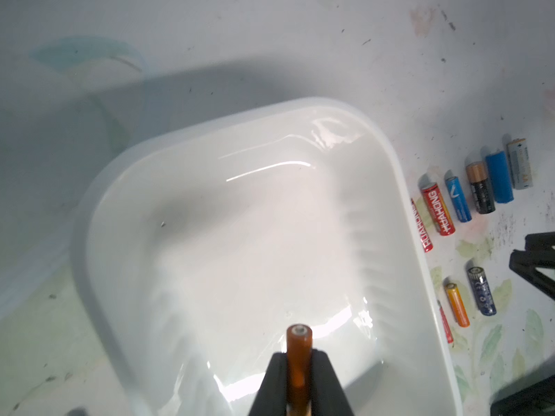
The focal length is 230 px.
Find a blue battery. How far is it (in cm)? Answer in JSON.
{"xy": [452, 182], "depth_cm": 21.2}
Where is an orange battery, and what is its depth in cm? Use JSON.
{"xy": [452, 291], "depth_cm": 22.3}
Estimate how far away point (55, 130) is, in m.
0.135
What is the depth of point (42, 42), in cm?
13.2
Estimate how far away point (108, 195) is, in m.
0.092
